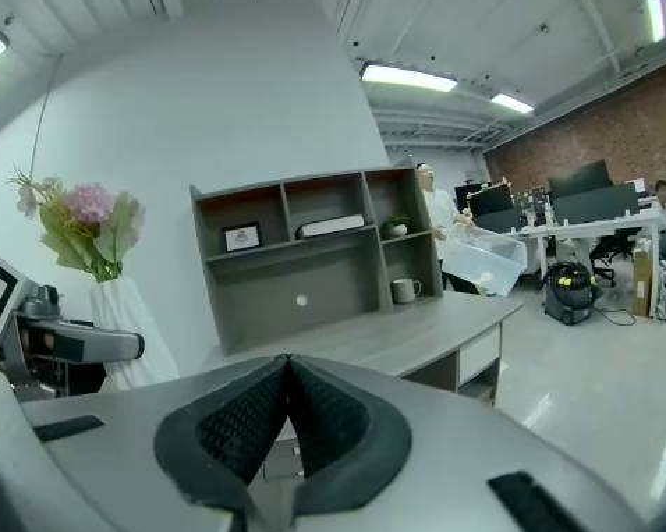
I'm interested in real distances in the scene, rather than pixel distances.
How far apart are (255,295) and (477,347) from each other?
0.76 metres

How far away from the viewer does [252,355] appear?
0.62m

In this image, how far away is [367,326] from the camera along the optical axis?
740 mm

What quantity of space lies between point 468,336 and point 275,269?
67.2 cm

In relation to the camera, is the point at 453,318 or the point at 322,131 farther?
the point at 322,131

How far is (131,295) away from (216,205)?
0.65 meters

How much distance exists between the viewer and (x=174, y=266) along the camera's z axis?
67.9 cm

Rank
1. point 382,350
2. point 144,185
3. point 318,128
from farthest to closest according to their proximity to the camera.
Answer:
point 318,128, point 144,185, point 382,350

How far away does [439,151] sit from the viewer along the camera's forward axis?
4364 mm

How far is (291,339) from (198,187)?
2.316 ft

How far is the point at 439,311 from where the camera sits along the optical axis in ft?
2.42

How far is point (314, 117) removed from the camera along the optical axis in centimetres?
86.1

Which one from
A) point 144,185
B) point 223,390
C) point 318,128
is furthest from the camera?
point 318,128

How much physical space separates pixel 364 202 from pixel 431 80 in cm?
212.7

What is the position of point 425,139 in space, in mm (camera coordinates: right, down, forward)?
(2094, -2659, 4071)

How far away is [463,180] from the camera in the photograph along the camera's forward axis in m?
4.53

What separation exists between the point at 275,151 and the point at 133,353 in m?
0.89

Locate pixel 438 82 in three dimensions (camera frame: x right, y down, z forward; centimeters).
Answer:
(122.8, -191.5, 175.8)

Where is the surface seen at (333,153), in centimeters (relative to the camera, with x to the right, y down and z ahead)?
(1.6, -50.5, 88.6)

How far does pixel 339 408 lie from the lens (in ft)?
0.24

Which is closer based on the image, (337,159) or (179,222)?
(179,222)

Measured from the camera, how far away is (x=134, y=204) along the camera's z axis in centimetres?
14.4

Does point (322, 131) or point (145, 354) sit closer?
point (145, 354)
